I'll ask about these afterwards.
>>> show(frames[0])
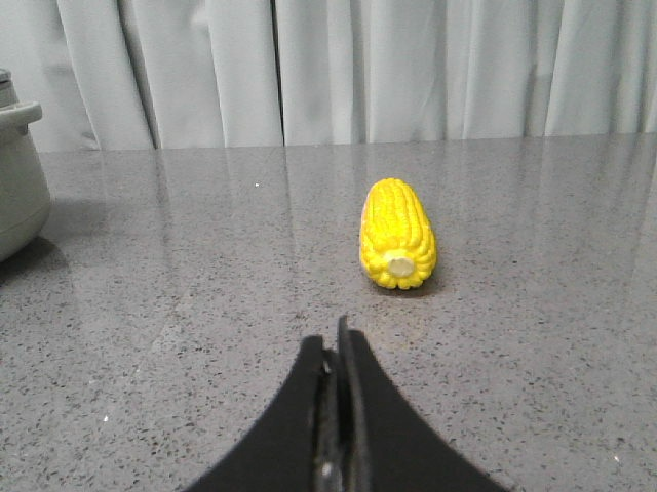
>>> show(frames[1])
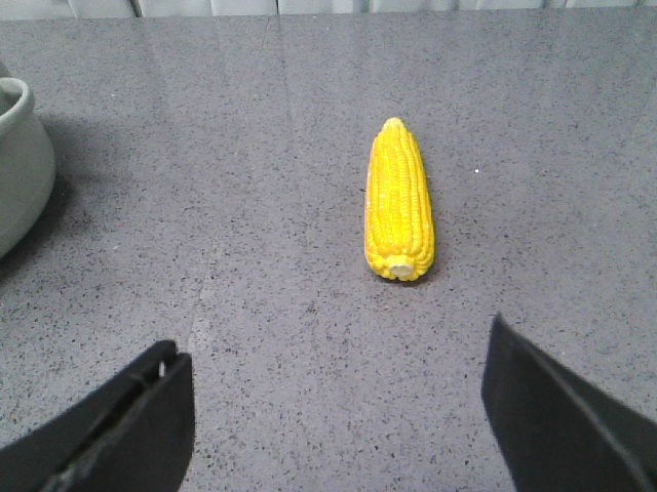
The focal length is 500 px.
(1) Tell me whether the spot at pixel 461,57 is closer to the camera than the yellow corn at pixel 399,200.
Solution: no
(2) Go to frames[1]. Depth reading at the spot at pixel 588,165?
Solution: 46.1 centimetres
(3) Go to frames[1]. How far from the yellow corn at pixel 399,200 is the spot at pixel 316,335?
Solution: 11.6 centimetres
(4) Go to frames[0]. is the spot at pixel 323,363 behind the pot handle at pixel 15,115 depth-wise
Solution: no
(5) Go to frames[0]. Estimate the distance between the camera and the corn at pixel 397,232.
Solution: 32.8 centimetres
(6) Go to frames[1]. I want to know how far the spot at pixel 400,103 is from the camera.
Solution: 54.2 centimetres
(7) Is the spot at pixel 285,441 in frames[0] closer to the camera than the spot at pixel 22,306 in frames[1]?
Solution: yes
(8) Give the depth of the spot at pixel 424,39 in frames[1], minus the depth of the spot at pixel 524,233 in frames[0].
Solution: 21.4 centimetres
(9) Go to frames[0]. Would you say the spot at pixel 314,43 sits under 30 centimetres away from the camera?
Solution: no
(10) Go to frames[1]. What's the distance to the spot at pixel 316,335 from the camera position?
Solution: 35.1 centimetres
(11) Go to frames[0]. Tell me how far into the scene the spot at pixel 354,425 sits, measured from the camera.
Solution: 7.8 centimetres
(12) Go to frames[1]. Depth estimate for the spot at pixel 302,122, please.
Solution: 52.5 centimetres
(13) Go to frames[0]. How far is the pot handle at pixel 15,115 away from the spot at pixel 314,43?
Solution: 45.5 centimetres
